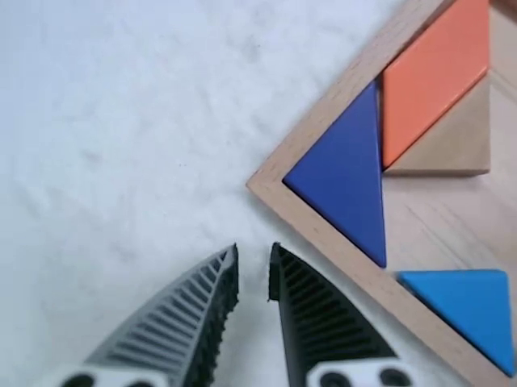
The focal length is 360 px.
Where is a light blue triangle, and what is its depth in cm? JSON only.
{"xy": [468, 306], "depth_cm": 12.1}
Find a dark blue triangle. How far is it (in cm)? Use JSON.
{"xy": [347, 172], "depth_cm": 12.8}
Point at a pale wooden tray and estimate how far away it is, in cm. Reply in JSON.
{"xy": [323, 234], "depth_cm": 12.9}
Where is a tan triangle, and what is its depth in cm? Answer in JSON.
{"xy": [444, 148], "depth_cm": 12.3}
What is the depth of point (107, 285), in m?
0.148
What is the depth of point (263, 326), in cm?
13.8
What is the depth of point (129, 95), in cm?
15.1
